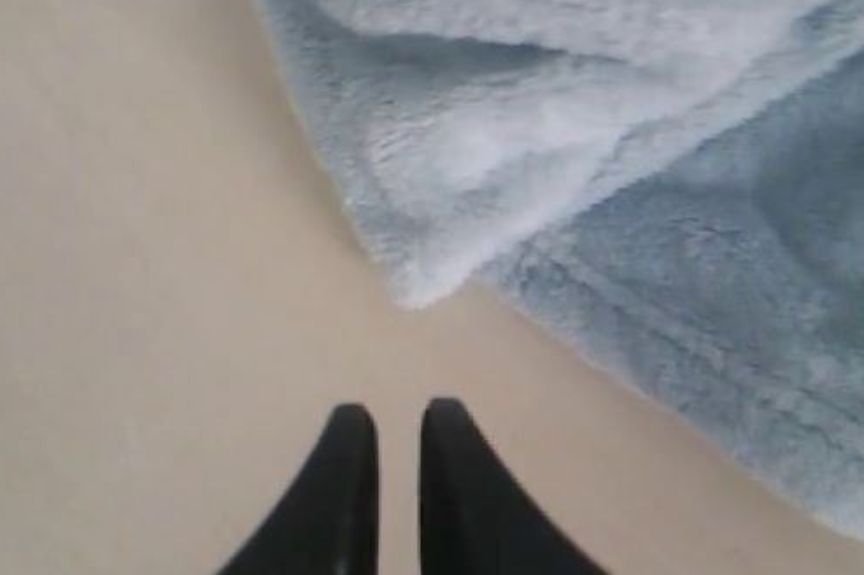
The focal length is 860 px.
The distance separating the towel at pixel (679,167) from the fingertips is 5.1 inches.
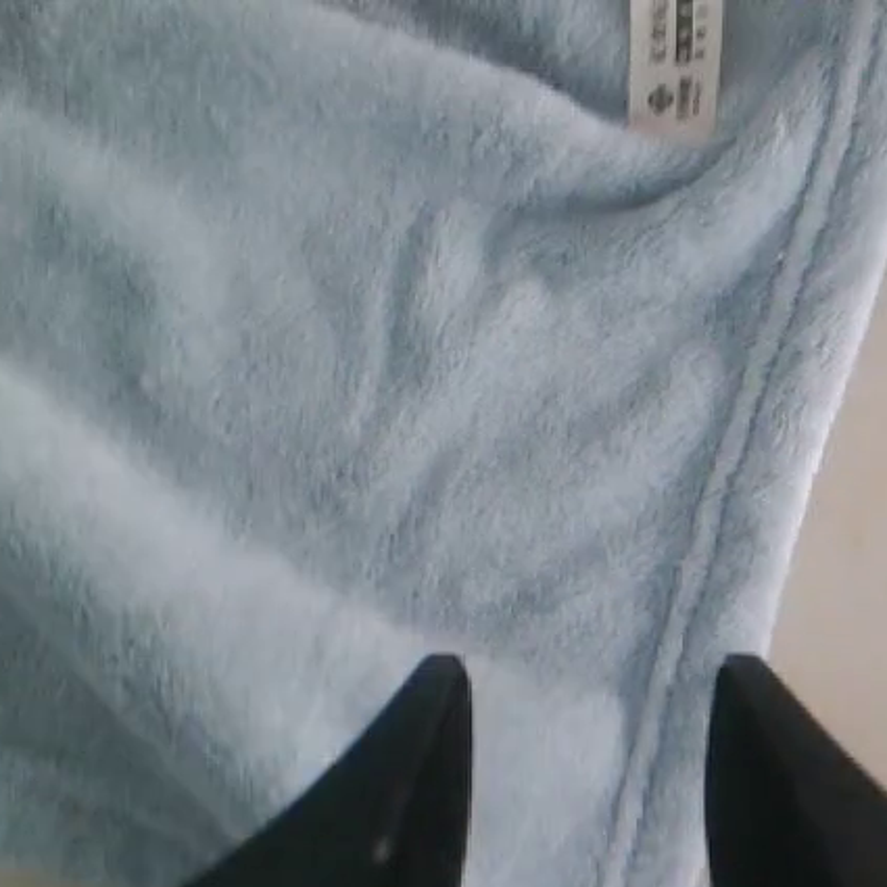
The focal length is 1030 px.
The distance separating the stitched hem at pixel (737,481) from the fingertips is 4.9 inches.
